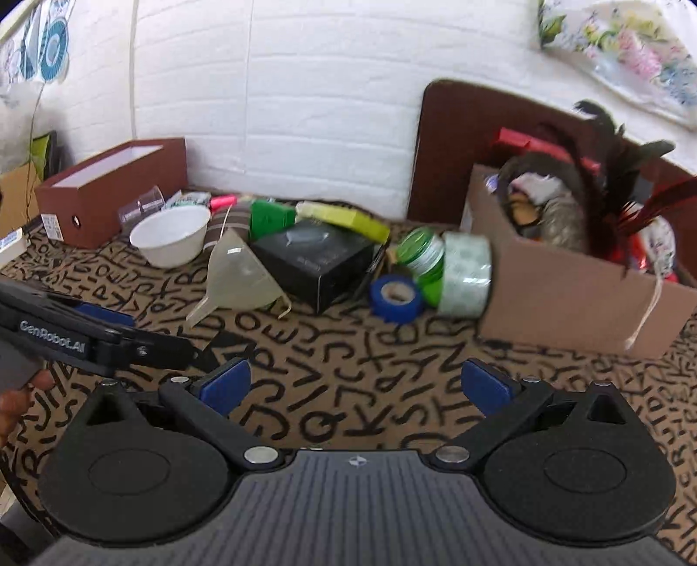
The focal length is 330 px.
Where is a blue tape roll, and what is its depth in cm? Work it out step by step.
Location: (394, 298)
Endpoints: (369, 302), (420, 295)
Span in the image = √((420 − 369)² + (302 − 295)²) = 51 px
Real span ≈ 5.6 cm
Depth = focal length × real span / span in the image = 330 × 5.6 / 51 = 36.2 cm
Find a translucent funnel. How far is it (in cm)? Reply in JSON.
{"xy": [238, 274], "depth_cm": 28.8}
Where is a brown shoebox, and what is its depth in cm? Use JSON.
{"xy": [109, 187], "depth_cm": 38.7}
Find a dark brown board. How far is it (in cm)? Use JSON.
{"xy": [453, 144], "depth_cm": 47.7}
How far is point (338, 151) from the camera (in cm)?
54.1
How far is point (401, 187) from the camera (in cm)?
55.4
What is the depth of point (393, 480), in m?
0.05
